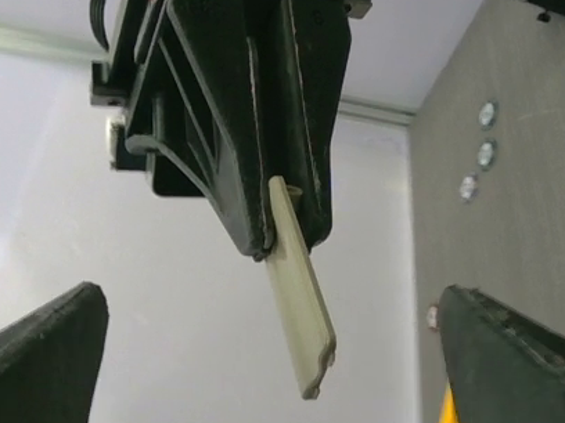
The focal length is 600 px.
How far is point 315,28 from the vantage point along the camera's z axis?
185 mm

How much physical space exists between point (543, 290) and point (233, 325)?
423 millimetres

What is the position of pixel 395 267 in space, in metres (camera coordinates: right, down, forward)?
(0.174, 0.086, 0.915)

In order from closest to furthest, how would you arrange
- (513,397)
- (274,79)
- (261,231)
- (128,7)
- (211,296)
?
(513,397) < (261,231) < (274,79) < (128,7) < (211,296)

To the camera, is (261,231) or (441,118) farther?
(441,118)

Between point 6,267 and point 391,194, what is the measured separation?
0.587m

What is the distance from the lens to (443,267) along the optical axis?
2.540ft

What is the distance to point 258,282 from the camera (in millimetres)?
862

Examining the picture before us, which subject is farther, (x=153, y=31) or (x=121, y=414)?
(x=121, y=414)

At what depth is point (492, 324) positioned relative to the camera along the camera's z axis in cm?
11.6

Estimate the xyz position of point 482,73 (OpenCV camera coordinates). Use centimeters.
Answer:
(25.6, -17.6, 76.0)

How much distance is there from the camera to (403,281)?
904 mm

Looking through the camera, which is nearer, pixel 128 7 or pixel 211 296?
pixel 128 7

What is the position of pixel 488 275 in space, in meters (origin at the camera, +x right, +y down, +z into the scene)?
(0.227, 0.071, 0.652)

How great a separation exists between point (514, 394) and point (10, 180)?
34.67 inches

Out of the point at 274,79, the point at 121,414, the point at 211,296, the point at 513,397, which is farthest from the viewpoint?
the point at 211,296

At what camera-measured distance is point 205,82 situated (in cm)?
16.9

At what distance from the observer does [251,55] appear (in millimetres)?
173

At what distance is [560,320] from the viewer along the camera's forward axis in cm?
51.2

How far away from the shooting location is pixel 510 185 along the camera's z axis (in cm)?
64.0

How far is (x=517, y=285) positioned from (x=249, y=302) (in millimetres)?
382

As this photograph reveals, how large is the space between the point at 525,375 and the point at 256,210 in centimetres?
8.2

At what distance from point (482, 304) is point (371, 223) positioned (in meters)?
0.831
